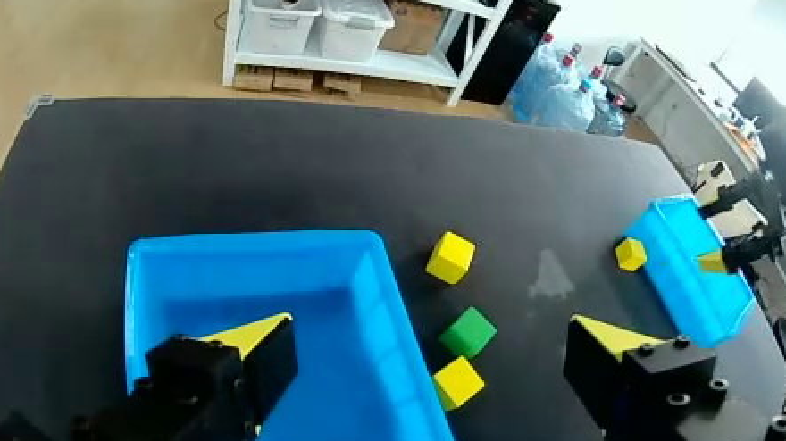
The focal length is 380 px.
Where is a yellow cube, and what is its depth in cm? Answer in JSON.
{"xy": [451, 261], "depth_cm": 31.7}
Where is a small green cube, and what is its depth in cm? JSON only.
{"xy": [470, 332], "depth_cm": 27.8}
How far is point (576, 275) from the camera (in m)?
0.41
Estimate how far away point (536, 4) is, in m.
1.61
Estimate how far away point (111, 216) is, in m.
0.23
